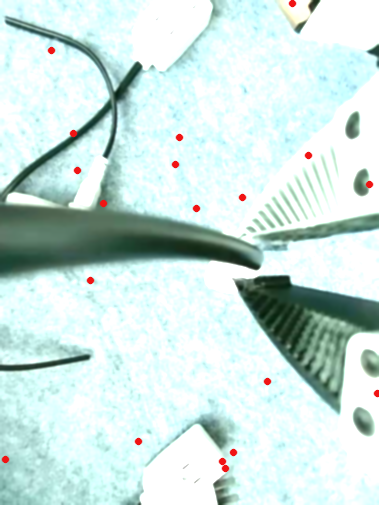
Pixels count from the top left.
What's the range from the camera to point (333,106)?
26.1cm
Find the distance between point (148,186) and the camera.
23.7cm
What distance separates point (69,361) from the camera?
22.3cm
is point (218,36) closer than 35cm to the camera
yes
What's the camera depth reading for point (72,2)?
22.8cm
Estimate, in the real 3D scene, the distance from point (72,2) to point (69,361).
22.8cm
